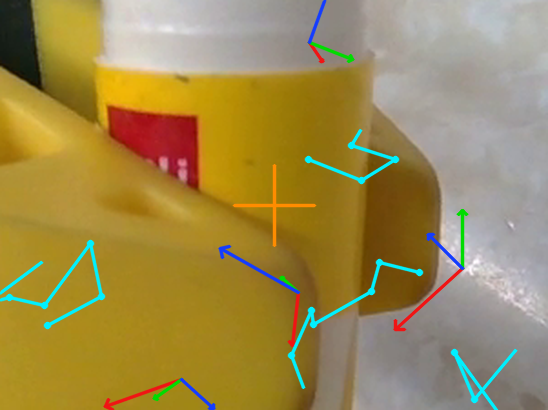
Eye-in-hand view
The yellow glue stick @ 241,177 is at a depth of 0.057 m.
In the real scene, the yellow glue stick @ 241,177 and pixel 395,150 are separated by 0.025 m, point to point.
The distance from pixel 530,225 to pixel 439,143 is 0.055 m.
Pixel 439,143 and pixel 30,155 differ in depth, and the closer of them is pixel 30,155.
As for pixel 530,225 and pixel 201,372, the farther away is pixel 530,225.
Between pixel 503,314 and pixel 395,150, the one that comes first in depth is pixel 395,150.
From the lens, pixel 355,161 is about 0.063 m away.
